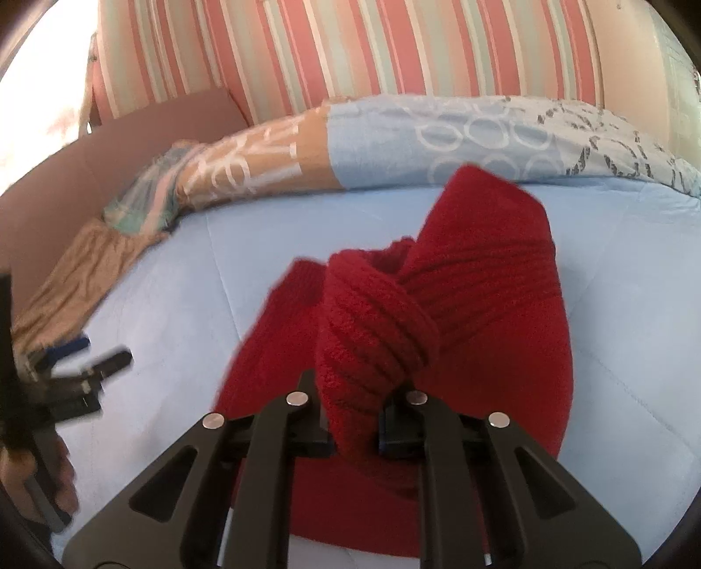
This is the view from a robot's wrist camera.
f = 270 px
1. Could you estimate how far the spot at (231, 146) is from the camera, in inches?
Its depth is about 25.1 in.
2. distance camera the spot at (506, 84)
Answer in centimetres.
It's roughly 94.0 cm from the lens.
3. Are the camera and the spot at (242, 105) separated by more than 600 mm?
yes
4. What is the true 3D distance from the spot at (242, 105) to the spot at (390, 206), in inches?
Around 59.3 in.
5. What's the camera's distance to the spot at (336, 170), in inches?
Somewhere near 20.9 in.
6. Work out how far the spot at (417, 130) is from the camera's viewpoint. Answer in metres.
Roughly 0.469 m from the viewpoint.
